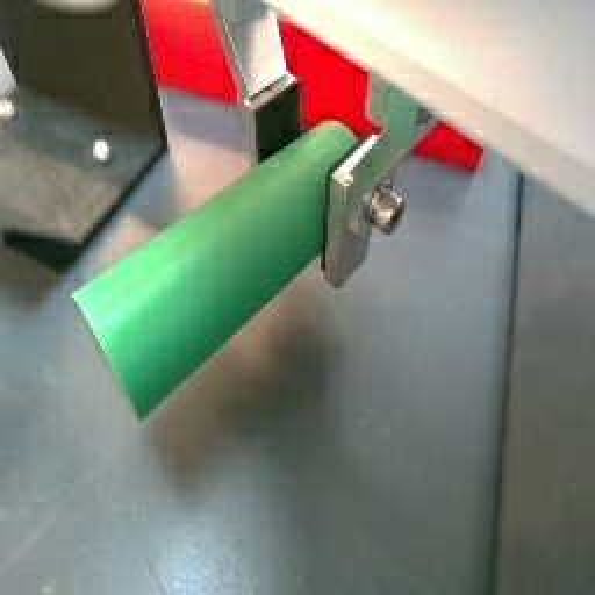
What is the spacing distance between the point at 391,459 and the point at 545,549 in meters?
0.051

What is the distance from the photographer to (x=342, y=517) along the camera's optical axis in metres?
0.131

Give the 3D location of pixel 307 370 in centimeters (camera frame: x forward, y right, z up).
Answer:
(15.9, 0.7, -2.4)

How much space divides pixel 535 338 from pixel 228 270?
132 millimetres

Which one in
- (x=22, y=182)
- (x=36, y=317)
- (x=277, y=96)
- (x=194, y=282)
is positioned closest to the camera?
(x=194, y=282)

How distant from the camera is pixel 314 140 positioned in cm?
12.8

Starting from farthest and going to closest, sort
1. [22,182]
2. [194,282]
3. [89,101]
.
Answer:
1. [89,101]
2. [22,182]
3. [194,282]

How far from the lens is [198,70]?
9.79 inches

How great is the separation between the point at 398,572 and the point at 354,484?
26mm

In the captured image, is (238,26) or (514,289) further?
(514,289)

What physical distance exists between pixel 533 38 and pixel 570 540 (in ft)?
0.370

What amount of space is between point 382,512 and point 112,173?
19.1cm

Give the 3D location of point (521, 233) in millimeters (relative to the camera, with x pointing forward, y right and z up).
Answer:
(193, 124, 26)

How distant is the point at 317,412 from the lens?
15.0 centimetres

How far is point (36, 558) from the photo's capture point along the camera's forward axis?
0.122m

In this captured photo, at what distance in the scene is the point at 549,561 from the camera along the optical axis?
0.109 meters

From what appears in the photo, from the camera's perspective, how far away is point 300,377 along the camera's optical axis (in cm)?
15.7

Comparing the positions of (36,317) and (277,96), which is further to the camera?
(36,317)

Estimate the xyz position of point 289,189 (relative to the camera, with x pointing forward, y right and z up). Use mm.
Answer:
(116, 0, 26)

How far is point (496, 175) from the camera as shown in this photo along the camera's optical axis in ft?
0.751

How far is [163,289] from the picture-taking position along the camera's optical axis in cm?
9.8

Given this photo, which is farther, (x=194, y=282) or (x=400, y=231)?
(x=400, y=231)

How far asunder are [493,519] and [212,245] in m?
0.125
